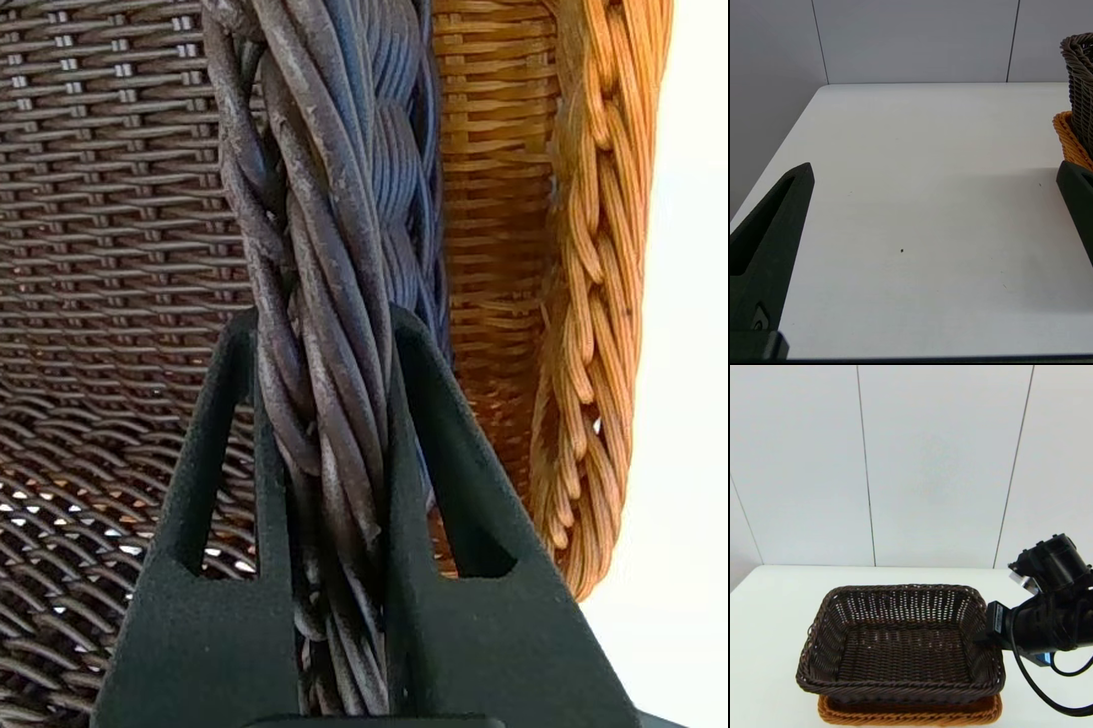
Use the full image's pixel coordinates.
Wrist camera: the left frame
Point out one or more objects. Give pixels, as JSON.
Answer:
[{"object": "orange-tan basket", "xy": [559, 224]}]

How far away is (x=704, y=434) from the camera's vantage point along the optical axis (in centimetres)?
25.8

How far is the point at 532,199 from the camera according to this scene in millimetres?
242

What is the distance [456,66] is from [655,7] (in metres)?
0.090

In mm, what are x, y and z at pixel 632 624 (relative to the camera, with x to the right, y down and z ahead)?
(88, 88, 283)

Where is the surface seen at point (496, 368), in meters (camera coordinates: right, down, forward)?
(0.040, 0.002, 0.259)

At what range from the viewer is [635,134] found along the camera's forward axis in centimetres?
15.6

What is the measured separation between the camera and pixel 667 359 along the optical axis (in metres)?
0.256

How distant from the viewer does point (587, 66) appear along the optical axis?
0.156m

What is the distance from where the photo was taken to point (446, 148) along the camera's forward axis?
0.245 m

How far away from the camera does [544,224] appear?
9.59 inches

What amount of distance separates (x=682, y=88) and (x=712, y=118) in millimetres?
12

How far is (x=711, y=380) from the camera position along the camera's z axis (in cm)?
25.3
